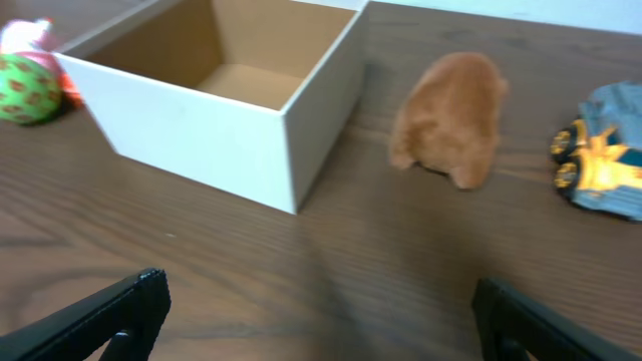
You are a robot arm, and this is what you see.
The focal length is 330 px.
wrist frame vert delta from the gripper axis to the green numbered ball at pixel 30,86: up by 2.3 centimeters
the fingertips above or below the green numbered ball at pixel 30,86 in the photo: below
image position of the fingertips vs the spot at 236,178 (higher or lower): lower
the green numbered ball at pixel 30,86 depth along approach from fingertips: 24.5 centimeters
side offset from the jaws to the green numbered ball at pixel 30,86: left by 27.8 centimeters
